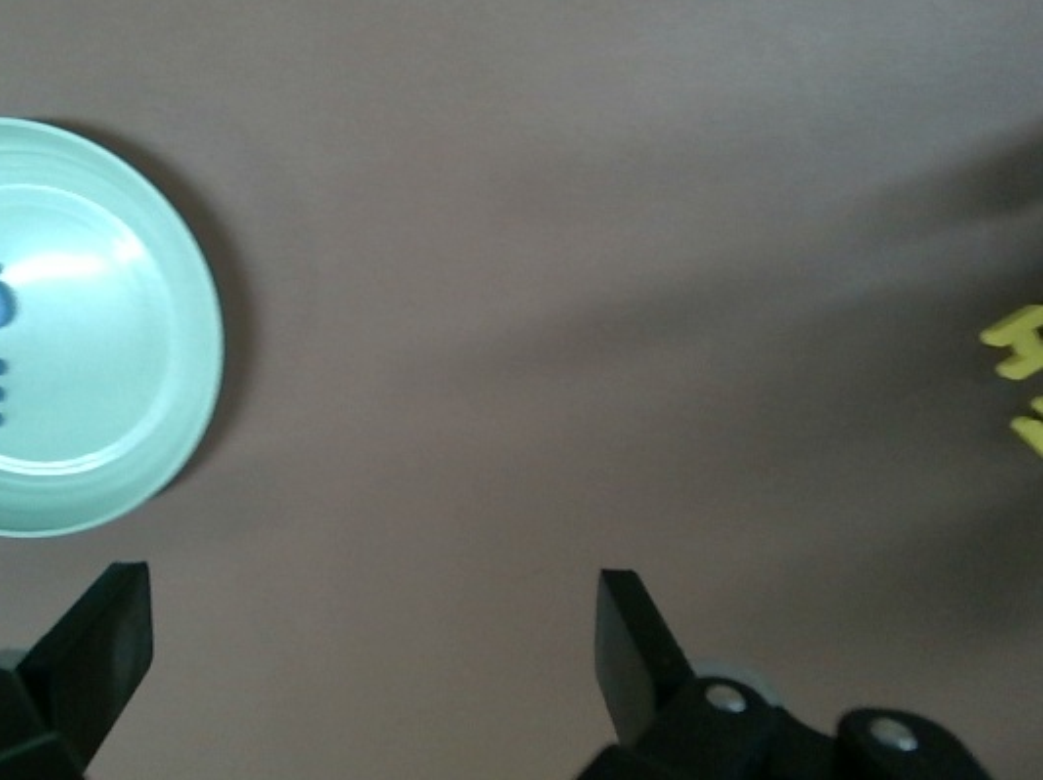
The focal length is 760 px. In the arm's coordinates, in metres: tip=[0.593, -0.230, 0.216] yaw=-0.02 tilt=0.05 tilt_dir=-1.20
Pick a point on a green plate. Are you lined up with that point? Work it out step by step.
Green plate: at (10, 348)
Where the gripper would land: (394, 383)
Error right in the image ≈ -0.188 m
Error up in the image ≈ 0.022 m
Image right, in the arm's axes = (cos(yaw), sin(yaw)) = (cos(-0.02), sin(-0.02)) = (1.000, -0.020)
Image up, in the arm's axes = (-sin(yaw), cos(yaw)) = (0.020, 1.000)
Move = error right × image right + error up × image up = -0.188 × (1.000, -0.020) + 0.022 × (0.020, 1.000) = (-0.188, 0.026) m
Target = tip + move = (0.593, -0.230) + (-0.188, 0.026) = (0.405, -0.204) m
Length of the move = √((-0.188)² + 0.026²) = 0.190 m
Lined up (within 0.02 m)? 0.190 ≥ 0.02, so no
